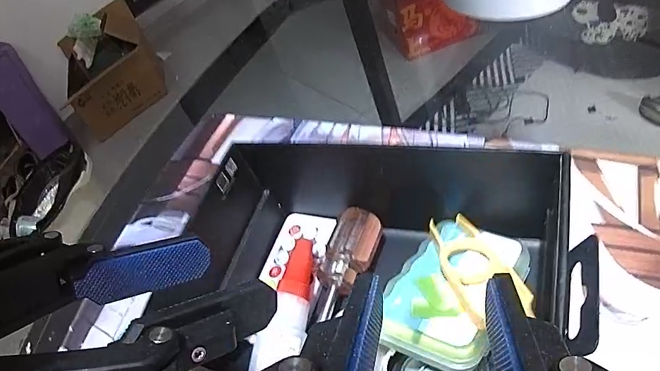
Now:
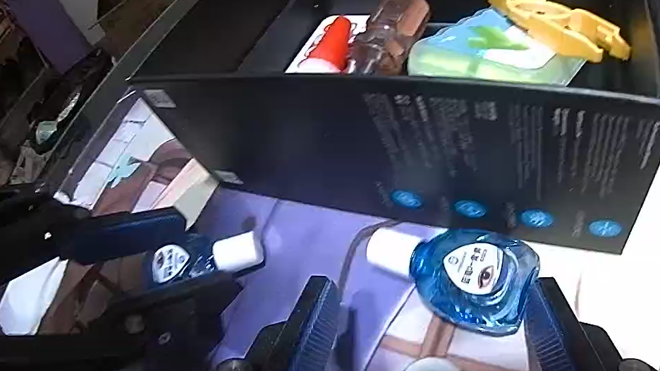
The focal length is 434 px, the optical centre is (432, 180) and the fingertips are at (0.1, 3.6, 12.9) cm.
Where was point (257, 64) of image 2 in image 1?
[235, 276]
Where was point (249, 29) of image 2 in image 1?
[225, 238]
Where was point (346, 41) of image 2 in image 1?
[310, 270]
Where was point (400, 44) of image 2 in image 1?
[356, 269]
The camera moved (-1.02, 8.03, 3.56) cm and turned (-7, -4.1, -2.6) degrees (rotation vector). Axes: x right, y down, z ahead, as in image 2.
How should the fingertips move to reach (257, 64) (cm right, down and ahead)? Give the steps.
In image 1: (235, 276)
Lens distortion: too large to triangulate
Depth: about 19.6 cm
Right of the camera: about -8.7 cm
Down from the camera: about -5.7 cm
Offset = (right, down, depth) - fingertips = (-8.7, -5.7, 19.6) - (0.1, 3.6, 12.9) = (-8.8, -9.3, 6.7) cm
Is that point where the fingertips would close? no
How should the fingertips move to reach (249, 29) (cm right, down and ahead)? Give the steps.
In image 1: (225, 238)
Lens distortion: too large to triangulate
Depth: about 18.8 cm
Right of the camera: about -8.9 cm
Down from the camera: about -7.3 cm
Offset = (right, down, depth) - fingertips = (-8.9, -7.3, 18.8) - (0.1, 3.6, 12.9) = (-9.0, -10.9, 5.9) cm
Is that point where the fingertips would close? no
